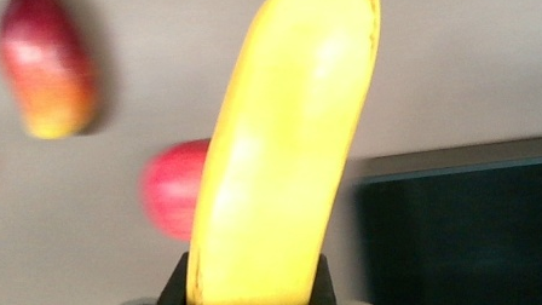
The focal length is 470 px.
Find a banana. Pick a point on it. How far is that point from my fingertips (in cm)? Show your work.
Where the fingertips would meet: at (252, 295), depth ≈ 16.4 cm
Banana: at (284, 173), depth ≈ 12.6 cm
Forward = object depth − fingertip depth = 12.6 − 16.4 = -3.8 cm
Right of the fingertips ≈ 1.1 cm
Down from the fingertips ≈ -4.7 cm
Total distance = √(forward² + right² + down²) = √((-3.8)² + 1.1² + (-4.7)²) = 6.1 cm
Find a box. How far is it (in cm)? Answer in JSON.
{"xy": [520, 258], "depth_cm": 34.7}
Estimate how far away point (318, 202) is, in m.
0.130
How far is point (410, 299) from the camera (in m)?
0.368
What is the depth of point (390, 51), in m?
0.365
